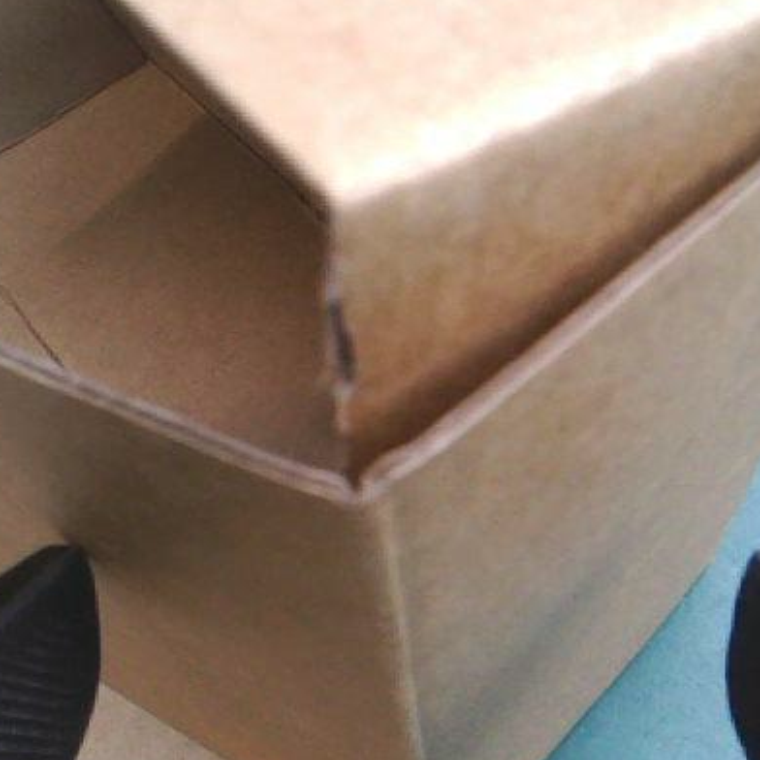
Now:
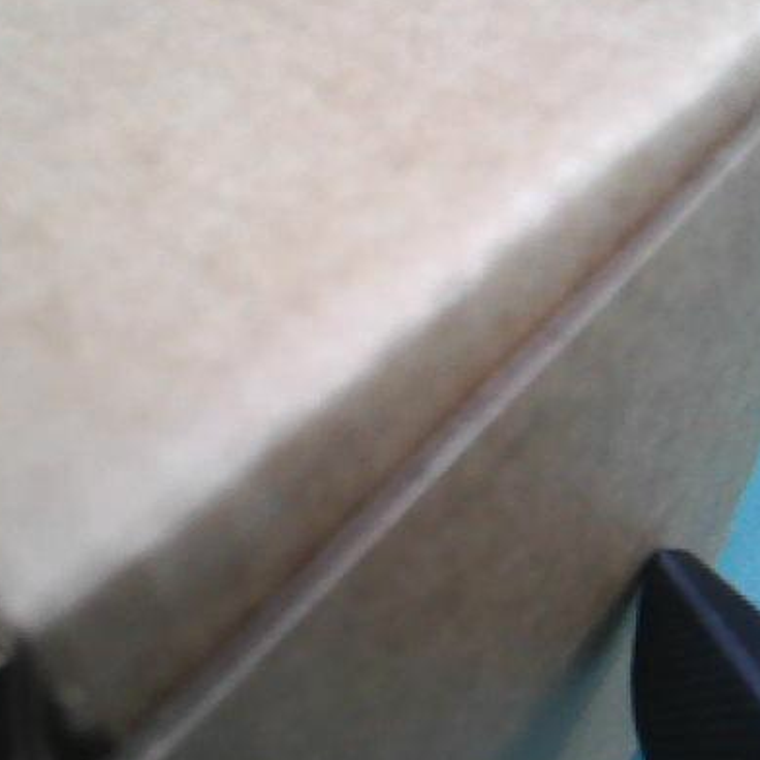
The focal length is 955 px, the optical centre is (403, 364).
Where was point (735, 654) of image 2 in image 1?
on the gripper
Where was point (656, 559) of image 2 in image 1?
on the gripper
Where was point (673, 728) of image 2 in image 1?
on the gripper
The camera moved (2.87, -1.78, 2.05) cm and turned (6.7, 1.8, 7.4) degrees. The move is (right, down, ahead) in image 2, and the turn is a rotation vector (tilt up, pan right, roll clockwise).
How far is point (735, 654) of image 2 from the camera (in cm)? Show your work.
In image 1: it moves with the camera, so can't triangulate
Depth ≈ 9.2 cm
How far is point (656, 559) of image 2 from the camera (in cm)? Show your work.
In image 1: it moves with the camera, so can't triangulate
Depth ≈ 11.5 cm
